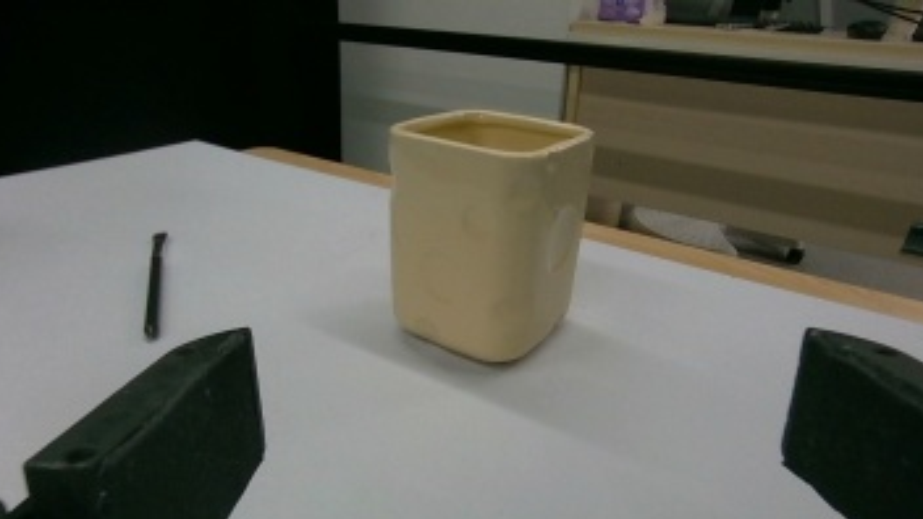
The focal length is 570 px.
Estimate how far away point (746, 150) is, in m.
1.318
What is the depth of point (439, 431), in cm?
24.6
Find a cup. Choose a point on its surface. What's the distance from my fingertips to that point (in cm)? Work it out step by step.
Where the fingertips would meet: at (516, 347), depth ≈ 11.2 cm
Cup: at (489, 234), depth ≈ 24.9 cm
Ahead = object depth - fingertip depth = 24.9 - 11.2 = 13.7 cm
Right of the fingertips ≈ -0.1 cm
Down from the fingertips ≈ -4.1 cm
Straight-line distance = √(ahead² + right² + down²) = √(13.7² + (-0.1)² + (-4.1)²) = 14.3 cm
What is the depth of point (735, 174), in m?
1.352
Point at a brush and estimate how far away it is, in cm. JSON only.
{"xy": [156, 284], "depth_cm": 34.3}
